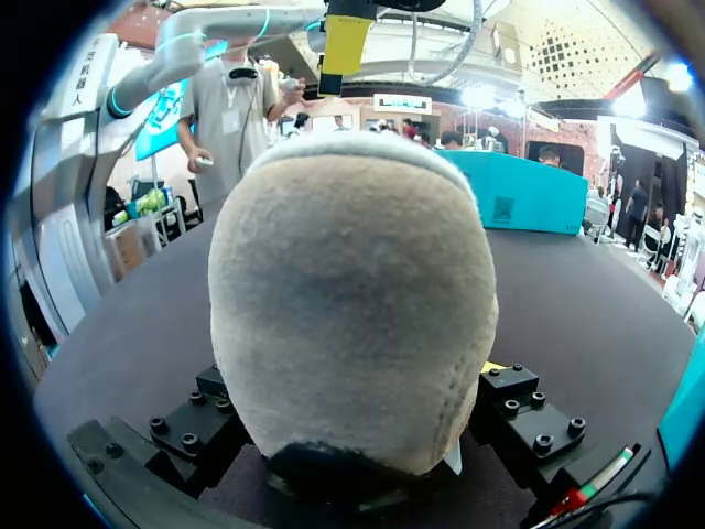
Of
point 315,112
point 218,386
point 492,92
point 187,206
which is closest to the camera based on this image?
point 218,386

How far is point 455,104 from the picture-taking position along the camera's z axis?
462.0 cm

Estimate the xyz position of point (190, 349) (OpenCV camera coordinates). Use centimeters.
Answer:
(-14.2, 6.3, 13.6)

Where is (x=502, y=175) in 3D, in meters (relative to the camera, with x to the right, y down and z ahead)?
(0.234, -0.166, 0.331)

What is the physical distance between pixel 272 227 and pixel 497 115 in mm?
6699

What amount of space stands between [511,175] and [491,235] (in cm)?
11.9

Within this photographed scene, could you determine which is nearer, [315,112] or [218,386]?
[218,386]

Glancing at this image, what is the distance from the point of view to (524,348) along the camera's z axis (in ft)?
0.451

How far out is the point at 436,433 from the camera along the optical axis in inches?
1.87

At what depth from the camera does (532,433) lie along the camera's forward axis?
1.57 inches

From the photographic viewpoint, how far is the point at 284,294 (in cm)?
4.4

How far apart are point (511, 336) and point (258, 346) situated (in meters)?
0.175

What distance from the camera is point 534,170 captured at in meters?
0.320

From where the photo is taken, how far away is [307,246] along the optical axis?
4.3 centimetres

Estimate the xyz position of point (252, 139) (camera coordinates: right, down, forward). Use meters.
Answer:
(-0.491, -0.559, 0.781)

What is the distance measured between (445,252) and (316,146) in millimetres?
37

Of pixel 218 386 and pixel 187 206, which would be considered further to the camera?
pixel 187 206

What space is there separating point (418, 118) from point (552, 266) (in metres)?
6.415

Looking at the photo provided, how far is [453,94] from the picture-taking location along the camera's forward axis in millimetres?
4496

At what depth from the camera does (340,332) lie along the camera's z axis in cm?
4.4

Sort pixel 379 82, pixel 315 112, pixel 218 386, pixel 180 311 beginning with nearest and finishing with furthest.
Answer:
pixel 218 386 → pixel 180 311 → pixel 379 82 → pixel 315 112

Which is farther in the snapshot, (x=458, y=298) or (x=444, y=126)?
(x=444, y=126)
